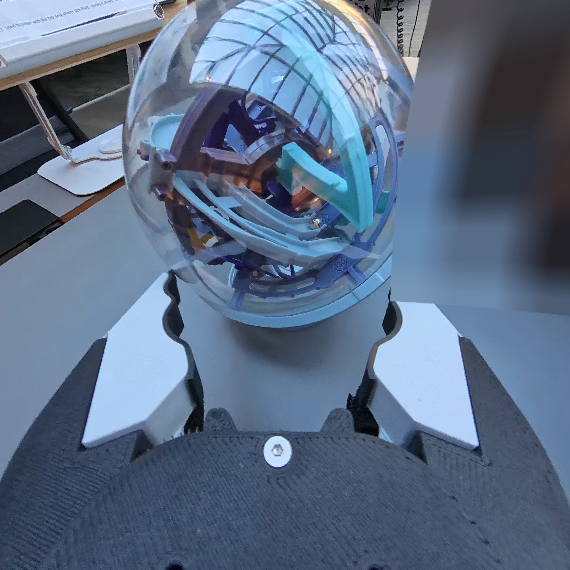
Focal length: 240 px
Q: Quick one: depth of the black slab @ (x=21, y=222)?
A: 0.311 metres
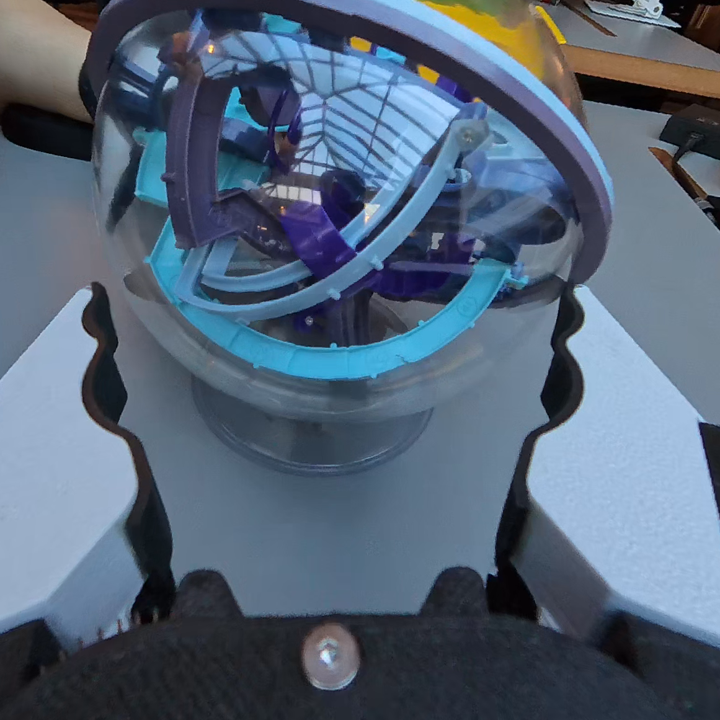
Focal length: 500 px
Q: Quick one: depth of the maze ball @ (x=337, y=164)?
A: 0.109 metres
